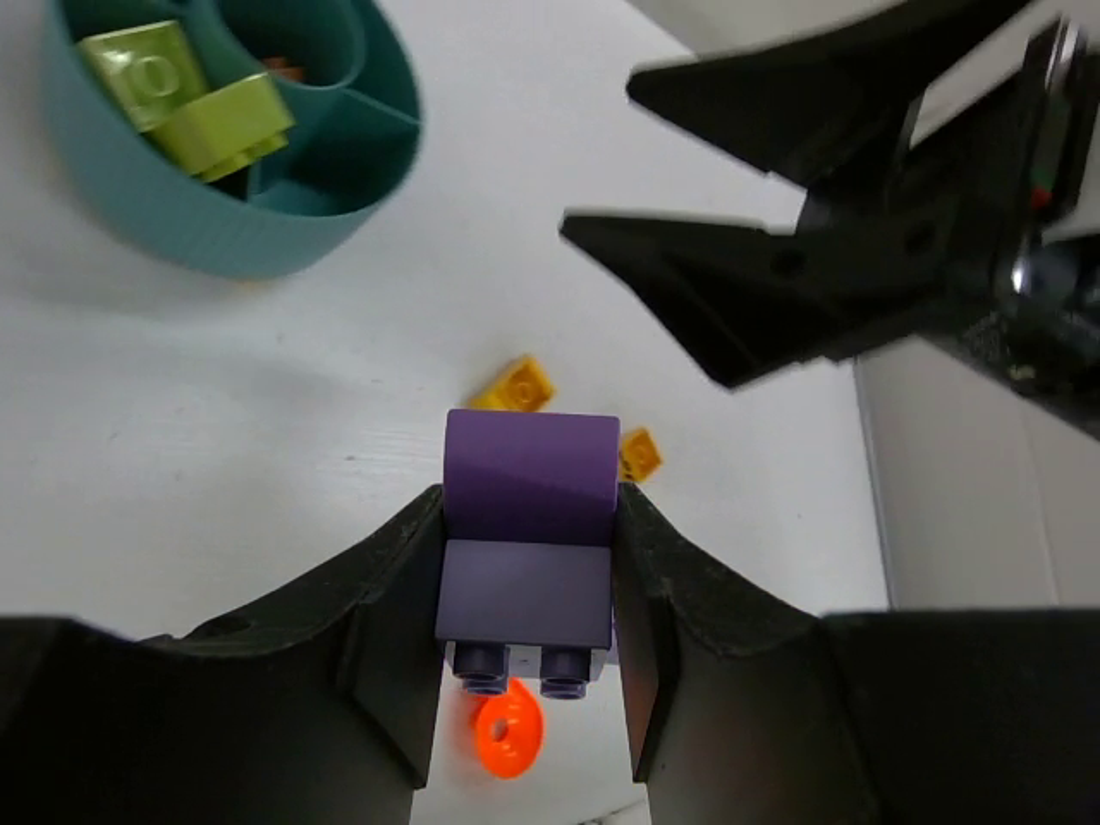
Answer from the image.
- If you had to point to where the teal dish at 258,227 is, would you point left or right of centre?
= left
- Would shoving the teal dish at 258,227 rightward bring it closer to the middle of the picture?
= yes
